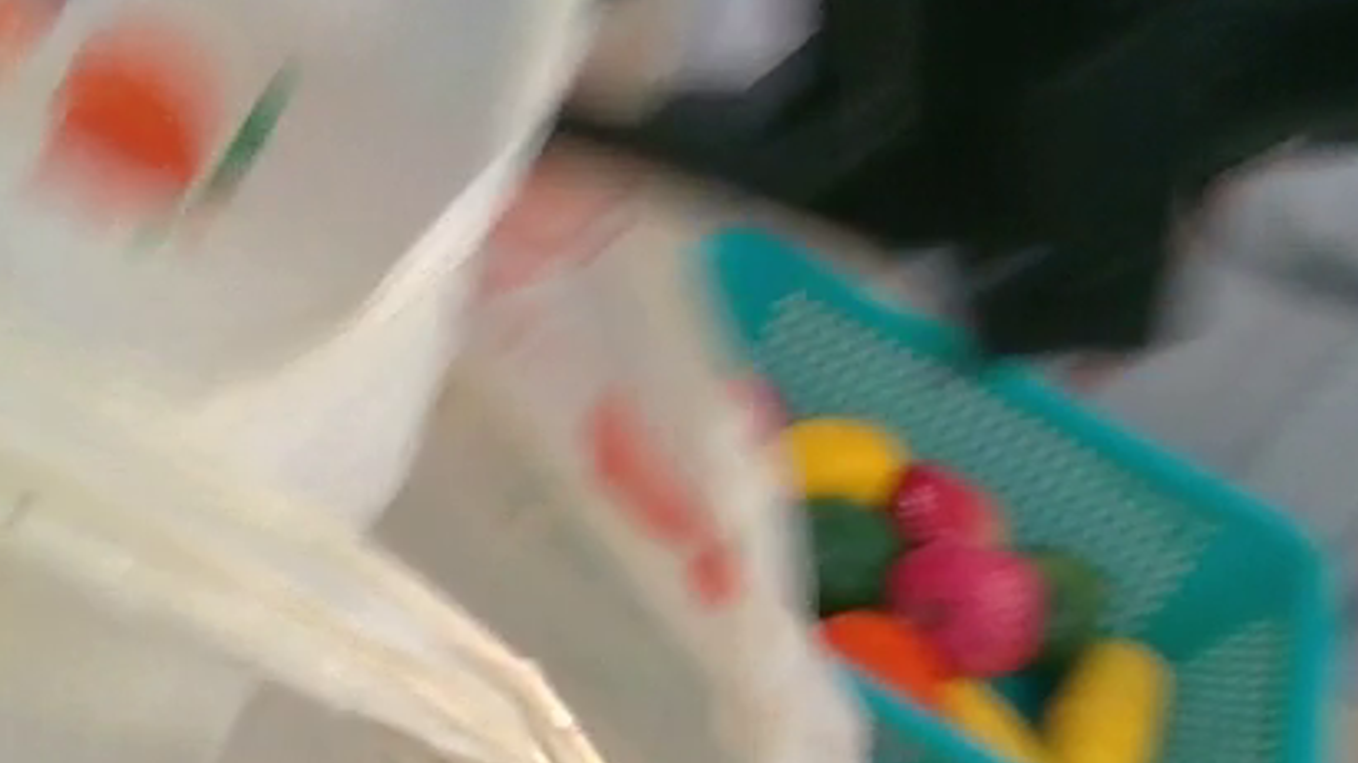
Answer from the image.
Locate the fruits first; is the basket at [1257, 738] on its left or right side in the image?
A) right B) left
A
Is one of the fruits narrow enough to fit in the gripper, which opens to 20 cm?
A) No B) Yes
B
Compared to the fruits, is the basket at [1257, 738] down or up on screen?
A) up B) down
B
